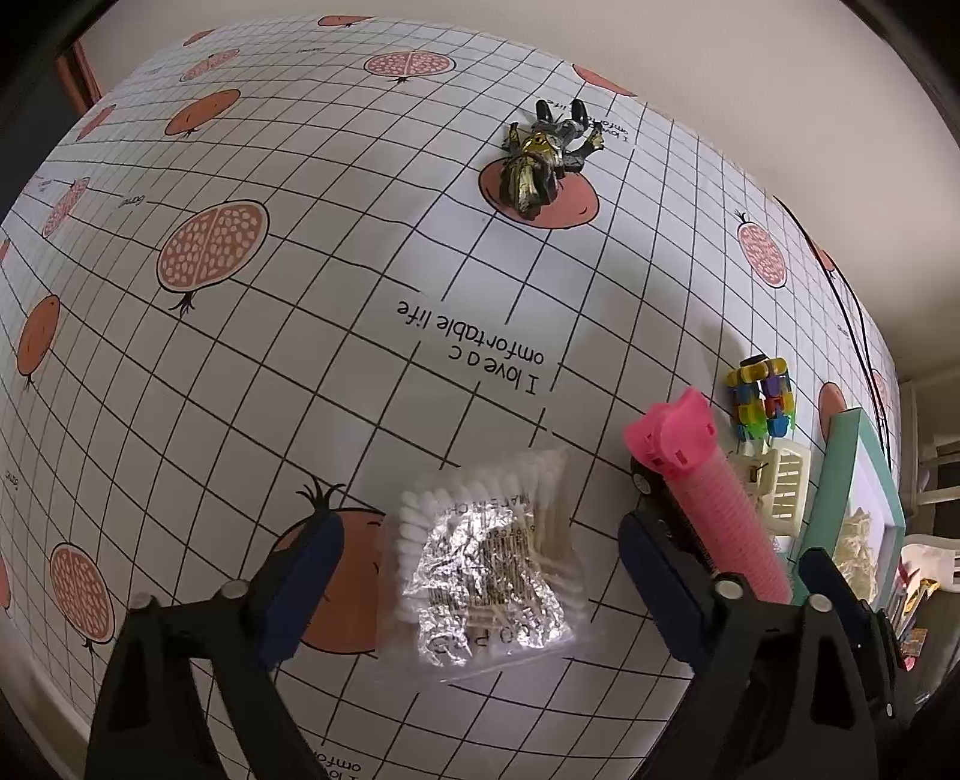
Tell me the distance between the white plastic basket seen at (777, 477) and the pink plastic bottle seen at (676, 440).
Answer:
10.1 centimeters
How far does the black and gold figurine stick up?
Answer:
3.3 centimeters
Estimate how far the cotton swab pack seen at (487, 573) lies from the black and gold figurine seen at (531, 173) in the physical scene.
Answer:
16.5 centimeters
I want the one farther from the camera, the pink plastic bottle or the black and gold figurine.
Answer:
the black and gold figurine
